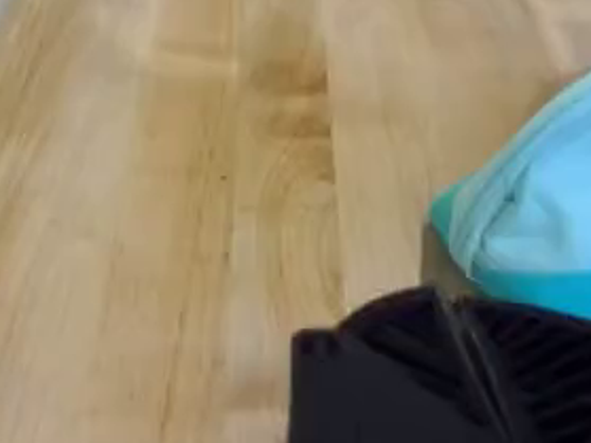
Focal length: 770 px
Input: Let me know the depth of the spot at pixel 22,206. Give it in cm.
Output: 30.8 centimetres
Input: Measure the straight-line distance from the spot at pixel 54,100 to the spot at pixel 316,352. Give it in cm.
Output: 25.9 centimetres
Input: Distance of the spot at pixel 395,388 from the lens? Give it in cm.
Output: 12.8 centimetres
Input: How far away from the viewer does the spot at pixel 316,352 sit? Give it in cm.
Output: 13.9 centimetres
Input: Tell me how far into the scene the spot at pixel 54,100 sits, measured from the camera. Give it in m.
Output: 0.357 metres
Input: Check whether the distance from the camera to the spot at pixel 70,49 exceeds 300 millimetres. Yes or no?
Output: Yes
